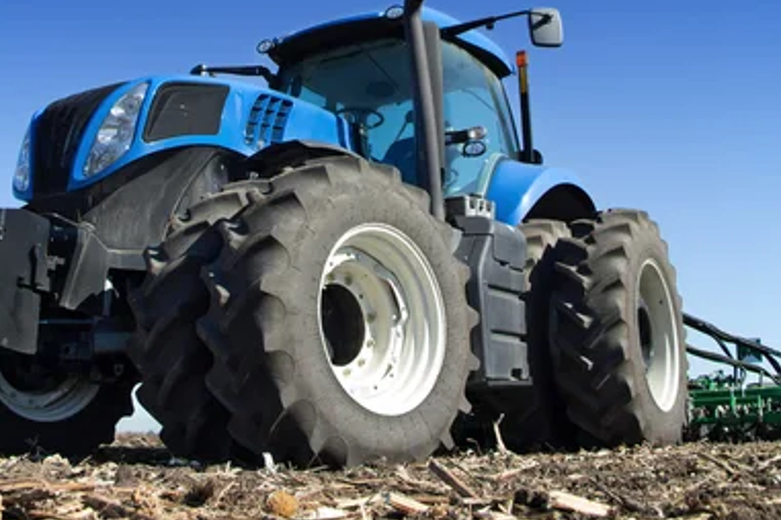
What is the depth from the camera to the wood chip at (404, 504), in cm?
314.6
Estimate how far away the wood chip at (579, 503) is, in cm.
298.3
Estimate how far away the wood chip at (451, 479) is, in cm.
344.9
